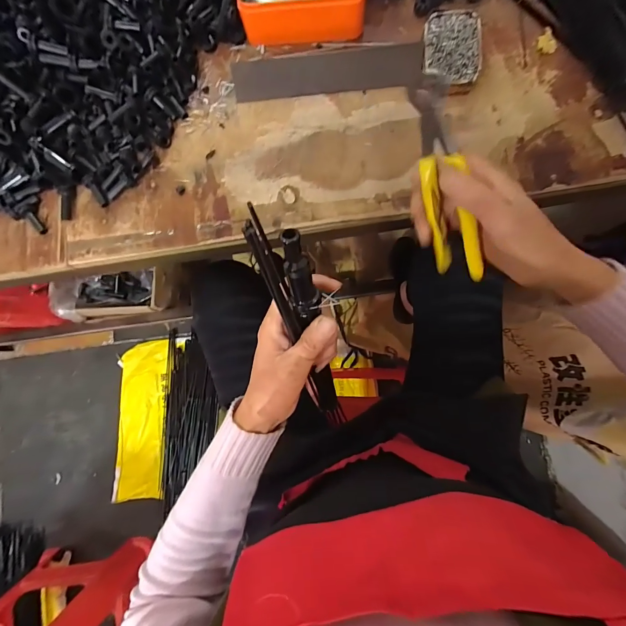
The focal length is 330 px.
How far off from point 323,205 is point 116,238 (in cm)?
25.0

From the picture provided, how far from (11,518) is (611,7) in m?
1.808

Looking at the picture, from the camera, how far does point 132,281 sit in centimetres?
95.8

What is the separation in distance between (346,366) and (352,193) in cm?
75.0

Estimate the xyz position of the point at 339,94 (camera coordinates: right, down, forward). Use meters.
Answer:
(0.032, -0.260, 0.388)

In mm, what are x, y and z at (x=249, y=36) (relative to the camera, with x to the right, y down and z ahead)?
(-77, -336, 395)

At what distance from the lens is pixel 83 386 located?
44.50 inches

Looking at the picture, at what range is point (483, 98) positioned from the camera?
0.373m

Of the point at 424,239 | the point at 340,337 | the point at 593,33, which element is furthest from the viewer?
the point at 340,337

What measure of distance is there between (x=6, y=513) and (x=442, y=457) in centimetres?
144.4

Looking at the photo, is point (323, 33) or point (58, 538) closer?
point (323, 33)

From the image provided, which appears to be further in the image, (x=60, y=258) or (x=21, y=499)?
(x=21, y=499)

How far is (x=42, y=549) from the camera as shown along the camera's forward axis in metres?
1.047

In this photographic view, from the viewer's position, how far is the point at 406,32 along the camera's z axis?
0.389 m

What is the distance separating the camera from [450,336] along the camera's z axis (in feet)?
1.398

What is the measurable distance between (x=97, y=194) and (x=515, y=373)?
0.844 metres

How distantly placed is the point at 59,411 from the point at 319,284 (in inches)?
51.50

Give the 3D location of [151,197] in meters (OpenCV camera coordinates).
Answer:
(-0.196, -0.140, 0.395)

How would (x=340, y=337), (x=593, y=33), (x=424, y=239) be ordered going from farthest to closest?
(x=340, y=337), (x=593, y=33), (x=424, y=239)

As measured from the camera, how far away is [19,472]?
1117mm

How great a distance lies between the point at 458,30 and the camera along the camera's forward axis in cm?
36.1

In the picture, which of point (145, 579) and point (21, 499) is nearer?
point (145, 579)

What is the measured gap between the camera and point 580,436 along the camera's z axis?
0.616 meters
